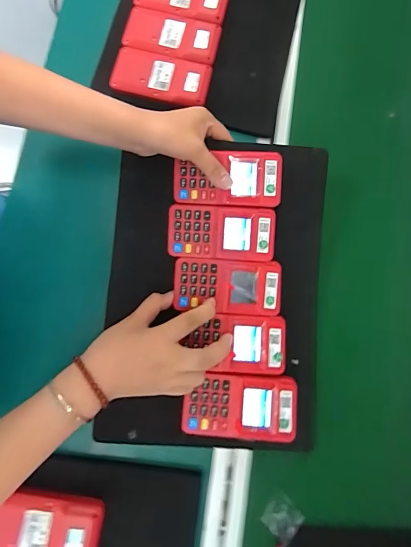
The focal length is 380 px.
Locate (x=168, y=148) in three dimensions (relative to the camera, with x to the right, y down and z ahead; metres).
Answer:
(-0.040, -0.137, 0.384)

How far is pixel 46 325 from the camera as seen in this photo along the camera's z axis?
1.549 ft

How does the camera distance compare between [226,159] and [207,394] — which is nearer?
[226,159]

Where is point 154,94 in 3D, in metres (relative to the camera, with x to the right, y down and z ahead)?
(-0.067, -0.233, 0.445)

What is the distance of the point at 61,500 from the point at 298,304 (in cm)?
32.6

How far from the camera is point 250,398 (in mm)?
453

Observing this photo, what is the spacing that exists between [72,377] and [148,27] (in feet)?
1.40

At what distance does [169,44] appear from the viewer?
0.44m

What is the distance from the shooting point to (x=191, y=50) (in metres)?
0.44

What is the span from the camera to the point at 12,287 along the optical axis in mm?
469

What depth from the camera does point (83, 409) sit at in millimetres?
391

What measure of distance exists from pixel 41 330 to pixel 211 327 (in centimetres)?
20.0

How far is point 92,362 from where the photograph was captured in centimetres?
40.1

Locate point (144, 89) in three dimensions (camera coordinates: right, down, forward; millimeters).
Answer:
(-78, -238, 442)

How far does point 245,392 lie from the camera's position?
0.45m

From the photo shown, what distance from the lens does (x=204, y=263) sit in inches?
17.47

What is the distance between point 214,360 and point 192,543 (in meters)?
0.24

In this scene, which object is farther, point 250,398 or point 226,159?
point 250,398

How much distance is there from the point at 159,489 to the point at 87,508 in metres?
0.10

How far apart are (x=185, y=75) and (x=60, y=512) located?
1.638 feet

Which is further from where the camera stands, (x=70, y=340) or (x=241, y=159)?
(x=70, y=340)
